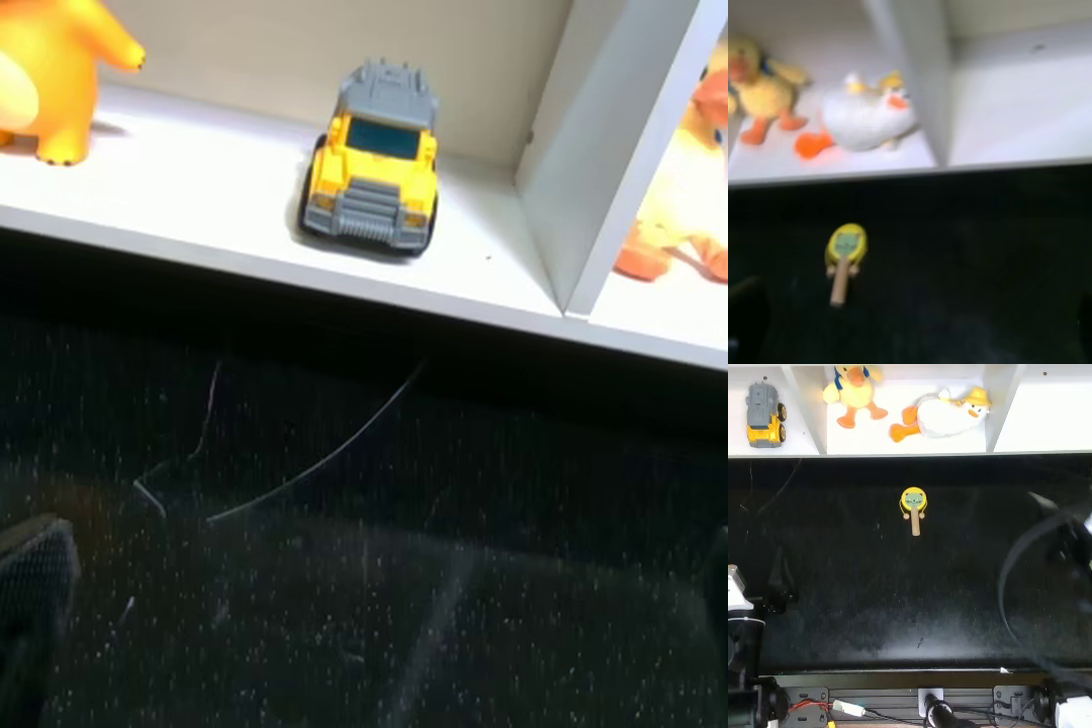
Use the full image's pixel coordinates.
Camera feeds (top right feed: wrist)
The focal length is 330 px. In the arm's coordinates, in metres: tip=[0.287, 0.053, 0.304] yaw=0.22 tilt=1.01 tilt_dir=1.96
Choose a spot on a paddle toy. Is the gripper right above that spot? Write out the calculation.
Paddle toy: at (846, 246)
Spot straight below the gripper: (999, 343)
Offset right in the image ≈ -0.191 m
Offset up in the image ≈ 0.117 m
Image right, in the arm's axes = (cos(yaw), sin(yaw)) = (cos(0.22), sin(0.22)) = (0.976, 0.218)
Image up, in the arm's axes = (-sin(yaw), cos(yaw)) = (-0.218, 0.976)
Move = offset right × image right + offset up × image up = -0.191 × (0.976, 0.218) + 0.117 × (-0.218, 0.976) = (-0.212, 0.073) m
Goal = tip + move = (0.287, 0.053) + (-0.212, 0.073) = (0.075, 0.126) m
Distance to move = √((-0.212)² + 0.073²) = 0.224 m
Lined up (within 0.02 m)? 0.224 ≥ 0.02, so no
